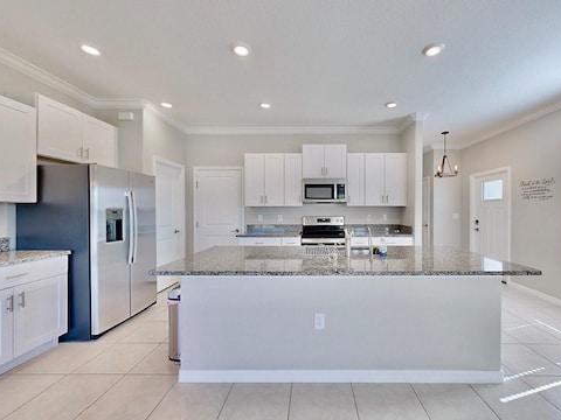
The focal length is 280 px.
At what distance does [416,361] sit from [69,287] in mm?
3161

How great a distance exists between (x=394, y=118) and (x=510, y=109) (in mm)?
1537

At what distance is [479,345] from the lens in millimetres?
1875

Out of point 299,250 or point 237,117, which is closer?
point 299,250

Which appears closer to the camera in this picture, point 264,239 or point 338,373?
point 338,373

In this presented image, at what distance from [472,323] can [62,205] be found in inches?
146

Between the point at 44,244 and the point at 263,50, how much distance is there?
2749mm

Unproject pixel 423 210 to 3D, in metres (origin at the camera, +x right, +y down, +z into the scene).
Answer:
(3.38, 0.01, 6.10)

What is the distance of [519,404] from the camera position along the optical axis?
163 centimetres

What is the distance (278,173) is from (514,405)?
152 inches

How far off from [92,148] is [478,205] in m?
6.29

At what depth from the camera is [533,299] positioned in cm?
349

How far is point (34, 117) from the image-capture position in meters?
2.85

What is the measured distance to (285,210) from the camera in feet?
16.3

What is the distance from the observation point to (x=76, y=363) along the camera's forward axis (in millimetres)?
2512

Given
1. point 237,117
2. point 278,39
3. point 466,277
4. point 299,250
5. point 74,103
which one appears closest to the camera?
point 466,277

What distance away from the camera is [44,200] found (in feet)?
9.60

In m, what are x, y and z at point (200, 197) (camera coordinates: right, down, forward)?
(-1.35, -0.21, 5.05)

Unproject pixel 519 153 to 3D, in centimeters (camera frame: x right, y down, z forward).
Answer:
(374, -89, 390)

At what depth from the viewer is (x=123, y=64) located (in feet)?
9.52

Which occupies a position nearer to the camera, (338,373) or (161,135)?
(338,373)

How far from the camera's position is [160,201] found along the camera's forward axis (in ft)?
14.6

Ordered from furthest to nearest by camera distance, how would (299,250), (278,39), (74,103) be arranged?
(74,103) > (299,250) > (278,39)
